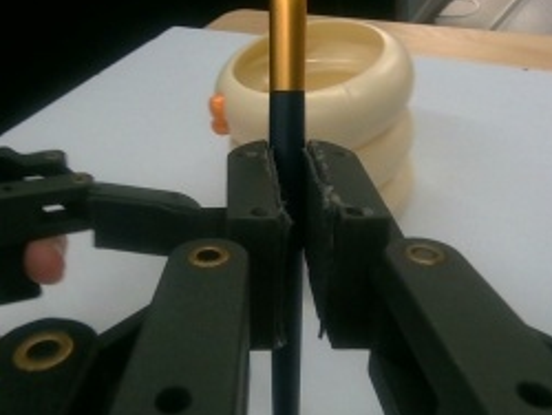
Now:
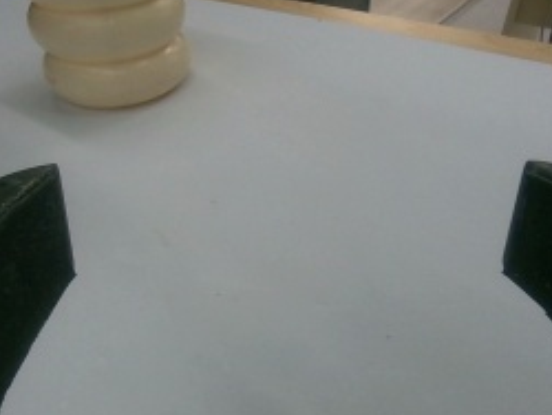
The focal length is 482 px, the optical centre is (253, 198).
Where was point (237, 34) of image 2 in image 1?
[429, 102]
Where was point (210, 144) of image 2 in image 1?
hidden
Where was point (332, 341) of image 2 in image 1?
out of view
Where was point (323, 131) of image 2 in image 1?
out of view
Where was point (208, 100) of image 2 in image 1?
[447, 221]
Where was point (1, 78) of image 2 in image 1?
hidden
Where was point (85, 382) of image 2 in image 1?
out of view
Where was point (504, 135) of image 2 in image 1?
out of view
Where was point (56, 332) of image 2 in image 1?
out of view
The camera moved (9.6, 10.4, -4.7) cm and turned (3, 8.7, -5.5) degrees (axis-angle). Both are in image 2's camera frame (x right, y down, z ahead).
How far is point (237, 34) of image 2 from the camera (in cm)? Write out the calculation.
In image 1: (429, 102)
Lens distortion: small
Without the rotation = (429, 102) rotated by (-3, -8.7, 5.5) degrees = (356, 144)
Parallax in x = 356 - 237 = 119 px
Pixels from centre = 356 - 253 = 103 px
Depth = (focal length · move right - pixels from centre · move ahead) / parallax = (482 · 9.6 - 103 · (-4.7)) / 119 = (4627.2 - (-484.1)) / 119 = 5111.3 / 119 = 43.0 cm
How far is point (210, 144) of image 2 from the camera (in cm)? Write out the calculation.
In image 1: hidden, so can't triangulate
Estimated depth ≈ 28.5 cm
